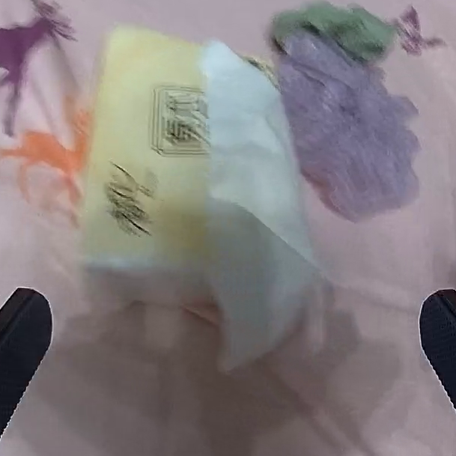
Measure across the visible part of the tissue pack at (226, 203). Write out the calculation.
Physical size ≈ 8.5 cm
Edge pixels: (85, 185), (303, 213)
Size in pixels = √((303 - 85)² + (213 - 185)²) = 220 px
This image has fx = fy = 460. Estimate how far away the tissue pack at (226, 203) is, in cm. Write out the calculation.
Distance from the camera = focal length · physical size / size in pixels = 460 · 8.5 / 220 = 17.8 cm
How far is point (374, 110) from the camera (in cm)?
27.0
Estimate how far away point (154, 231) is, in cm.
15.8
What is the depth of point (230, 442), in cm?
16.8
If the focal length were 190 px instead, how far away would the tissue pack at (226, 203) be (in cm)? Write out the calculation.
Distance from the camera = focal length · physical size / size in pixels = 190 · 8.5 / 220 = 7.3 cm
